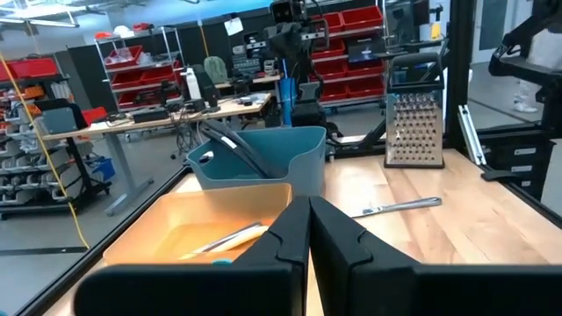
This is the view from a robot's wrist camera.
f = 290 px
Query: Reading the image line by line, starting at the top like a page of text, which of the knife at pixel (428, 202) or the grater at pixel (414, 104) comes later?
Result: the knife
Query: If the image centre were the origin and the x-axis pointed left, would the knife at pixel (428, 202)'s x value be negative or positive?
Result: negative
